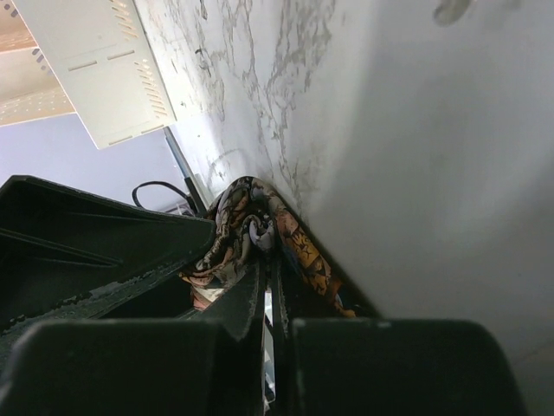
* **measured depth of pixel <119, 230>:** 13.0 cm
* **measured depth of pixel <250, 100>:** 11.0 cm
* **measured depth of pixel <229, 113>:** 14.3 cm
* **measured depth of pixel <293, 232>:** 11.1 cm
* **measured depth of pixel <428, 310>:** 6.4 cm
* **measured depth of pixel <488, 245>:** 4.4 cm
